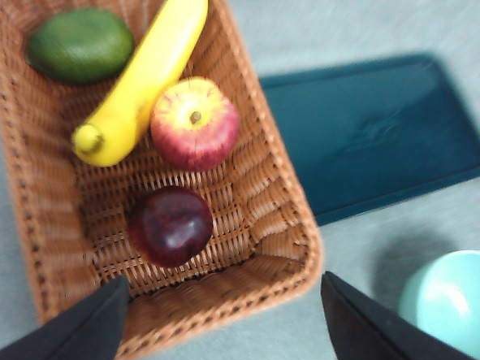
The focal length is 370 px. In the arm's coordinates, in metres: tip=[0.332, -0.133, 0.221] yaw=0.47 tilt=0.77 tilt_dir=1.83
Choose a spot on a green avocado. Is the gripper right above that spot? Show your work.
Green avocado: pixel (80, 44)
Where the gripper would land: (189, 315)
Gap right in the picture ~ -0.092 m
Gap up in the picture ~ 0.200 m
Picture right, in the arm's axes = (cos(yaw), sin(yaw)) = (cos(0.47), sin(0.47)) = (0.892, 0.453)
Picture up, in the arm's axes = (-sin(yaw), cos(yaw)) = (-0.453, 0.892)
Move = gap right * picture right + gap up * picture up = -0.092 * (0.892, 0.453) + 0.200 * (-0.453, 0.892) = (-0.173, 0.137) m
Goal = tip + move = (0.332, -0.133) + (-0.173, 0.137) = (0.159, 0.004) m
Length of the move = sqrt((-0.173)**2 + 0.137**2) = 0.221 m
Lined up (within 0.02 m)? 0.221 >= 0.02, so no
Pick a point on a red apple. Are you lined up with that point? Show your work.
Red apple: pixel (194, 123)
Where the gripper would land: (189, 315)
Gap right in the picture ~ -0.003 m
Gap up in the picture ~ 0.134 m
Picture right, in the arm's axes = (cos(yaw), sin(yaw)) = (cos(0.47), sin(0.47)) = (0.892, 0.453)
Picture up, in the arm's axes = (-sin(yaw), cos(yaw)) = (-0.453, 0.892)
Move = gap right * picture right + gap up * picture up = -0.003 * (0.892, 0.453) + 0.134 * (-0.453, 0.892) = (-0.063, 0.118) m
Goal = tip + move = (0.332, -0.133) + (-0.063, 0.118) = (0.269, -0.015) m
Length of the move = sqrt((-0.063)**2 + 0.118**2) = 0.134 m
Lined up (within 0.02 m)? 0.134 >= 0.02, so no
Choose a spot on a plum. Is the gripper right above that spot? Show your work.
Plum: pixel (169, 226)
Where the gripper would land: (189, 315)
Gap right in the picture ~ -0.016 m
Gap up in the picture ~ 0.056 m
Picture right, in the arm's axes = (cos(yaw), sin(yaw)) = (cos(0.47), sin(0.47)) = (0.892, 0.453)
Picture up, in the arm's axes = (-sin(yaw), cos(yaw)) = (-0.453, 0.892)
Move = gap right * picture right + gap up * picture up = -0.016 * (0.892, 0.453) + 0.056 * (-0.453, 0.892) = (-0.040, 0.043) m
Goal = tip + move = (0.332, -0.133) + (-0.040, 0.043) = (0.292, -0.090) m
Length of the move = sqrt((-0.040)**2 + 0.043**2) = 0.059 m
Lined up (within 0.02 m)? 0.059 >= 0.02, so no
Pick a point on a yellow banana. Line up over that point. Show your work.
Yellow banana: pixel (142, 78)
Where the gripper would land: (189, 315)
Gap right in the picture ~ -0.043 m
Gap up in the picture ~ 0.178 m
Picture right, in the arm's axes = (cos(yaw), sin(yaw)) = (cos(0.47), sin(0.47)) = (0.892, 0.453)
Picture up, in the arm's axes = (-sin(yaw), cos(yaw)) = (-0.453, 0.892)
Move = gap right * picture right + gap up * picture up = -0.043 * (0.892, 0.453) + 0.178 * (-0.453, 0.892) = (-0.119, 0.139) m
Goal = tip + move = (0.332, -0.133) + (-0.119, 0.139) = (0.213, 0.006) m
Length of the move = sqrt((-0.119)**2 + 0.139**2) = 0.183 m
Already lined up (within 0.02 m)? 0.183 >= 0.02, so no
